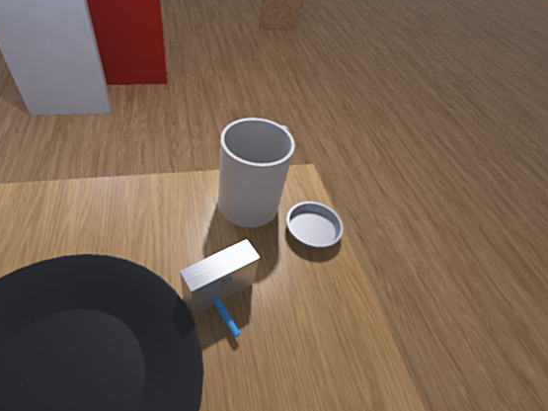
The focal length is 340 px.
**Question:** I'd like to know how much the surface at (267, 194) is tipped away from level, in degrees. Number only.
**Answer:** 90

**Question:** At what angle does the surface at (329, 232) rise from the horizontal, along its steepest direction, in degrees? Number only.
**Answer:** 1

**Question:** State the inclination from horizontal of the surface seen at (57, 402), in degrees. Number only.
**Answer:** 0

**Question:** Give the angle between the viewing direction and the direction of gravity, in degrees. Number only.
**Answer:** 42

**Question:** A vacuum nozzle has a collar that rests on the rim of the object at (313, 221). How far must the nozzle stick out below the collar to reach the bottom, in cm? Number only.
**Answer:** 1

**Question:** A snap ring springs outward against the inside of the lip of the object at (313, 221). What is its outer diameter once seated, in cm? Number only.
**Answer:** 6

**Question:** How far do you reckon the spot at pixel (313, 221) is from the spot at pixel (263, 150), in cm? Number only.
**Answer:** 11

